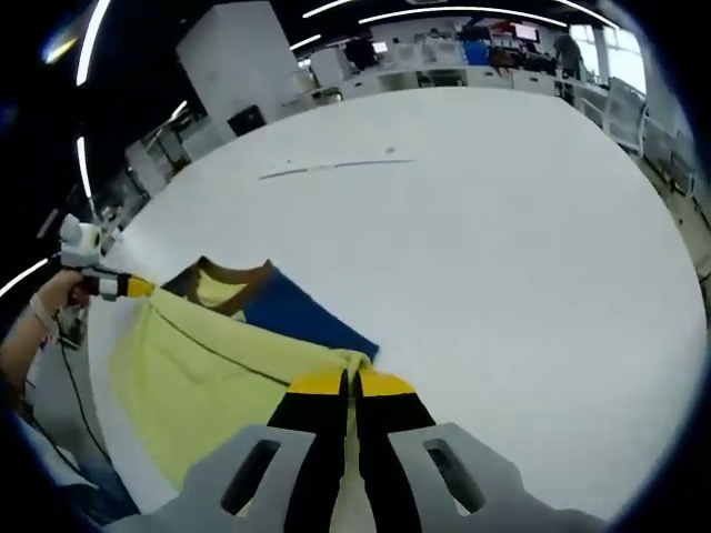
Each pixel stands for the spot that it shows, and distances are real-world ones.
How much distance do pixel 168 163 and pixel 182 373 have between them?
676.1 cm

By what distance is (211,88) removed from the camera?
1977 millimetres

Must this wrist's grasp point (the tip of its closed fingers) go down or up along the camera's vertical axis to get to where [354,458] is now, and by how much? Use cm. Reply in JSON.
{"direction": "down", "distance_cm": 4.6}

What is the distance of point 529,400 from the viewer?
0.276 ft

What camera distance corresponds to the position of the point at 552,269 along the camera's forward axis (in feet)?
0.41

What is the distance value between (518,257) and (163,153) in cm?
697.4

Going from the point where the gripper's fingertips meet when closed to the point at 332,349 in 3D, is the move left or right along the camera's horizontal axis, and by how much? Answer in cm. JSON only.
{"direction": "left", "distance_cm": 2.2}

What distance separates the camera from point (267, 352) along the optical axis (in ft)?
0.47

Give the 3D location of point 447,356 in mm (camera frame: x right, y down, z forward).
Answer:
(55, 52, 120)

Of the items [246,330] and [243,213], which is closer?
[246,330]

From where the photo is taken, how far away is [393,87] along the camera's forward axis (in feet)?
6.21

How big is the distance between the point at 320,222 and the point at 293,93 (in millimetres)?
2596

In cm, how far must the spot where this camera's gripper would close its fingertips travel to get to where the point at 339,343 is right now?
2.4

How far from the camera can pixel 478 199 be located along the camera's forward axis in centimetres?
19.3

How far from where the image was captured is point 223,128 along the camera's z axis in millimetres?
1619

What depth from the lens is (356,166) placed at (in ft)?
1.01

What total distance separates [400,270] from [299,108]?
2.92 meters

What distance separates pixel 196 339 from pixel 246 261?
0.333 ft

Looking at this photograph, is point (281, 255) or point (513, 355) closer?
point (513, 355)

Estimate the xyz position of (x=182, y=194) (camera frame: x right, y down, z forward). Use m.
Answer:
(-0.631, -0.270, 0.688)

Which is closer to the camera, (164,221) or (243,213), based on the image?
(243,213)

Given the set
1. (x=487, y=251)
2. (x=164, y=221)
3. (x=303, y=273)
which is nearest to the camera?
(x=487, y=251)

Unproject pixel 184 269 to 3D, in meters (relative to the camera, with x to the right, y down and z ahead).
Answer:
(-0.233, 0.004, 0.271)

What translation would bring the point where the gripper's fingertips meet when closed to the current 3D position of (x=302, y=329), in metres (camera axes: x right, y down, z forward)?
(-0.045, -0.012, 0.029)

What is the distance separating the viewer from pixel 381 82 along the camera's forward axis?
5.441 feet

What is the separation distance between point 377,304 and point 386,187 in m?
0.15

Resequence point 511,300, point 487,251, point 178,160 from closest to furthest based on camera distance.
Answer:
point 511,300, point 487,251, point 178,160
